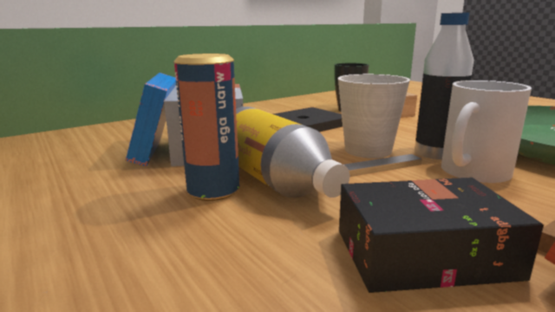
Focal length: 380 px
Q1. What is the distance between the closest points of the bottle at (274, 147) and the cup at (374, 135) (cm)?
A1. 8.6

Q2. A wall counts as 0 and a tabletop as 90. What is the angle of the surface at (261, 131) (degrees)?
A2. 51

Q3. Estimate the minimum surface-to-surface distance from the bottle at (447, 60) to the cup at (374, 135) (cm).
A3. 1.6

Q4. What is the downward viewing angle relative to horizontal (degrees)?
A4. 19

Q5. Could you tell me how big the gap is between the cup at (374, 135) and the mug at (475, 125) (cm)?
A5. 5.0

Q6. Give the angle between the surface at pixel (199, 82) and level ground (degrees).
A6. 90

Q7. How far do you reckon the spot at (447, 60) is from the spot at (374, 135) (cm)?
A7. 11.7

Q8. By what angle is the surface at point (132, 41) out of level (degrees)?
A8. 90

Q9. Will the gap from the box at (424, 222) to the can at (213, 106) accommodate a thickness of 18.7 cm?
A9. No

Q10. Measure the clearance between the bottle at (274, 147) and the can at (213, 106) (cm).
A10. 0.5

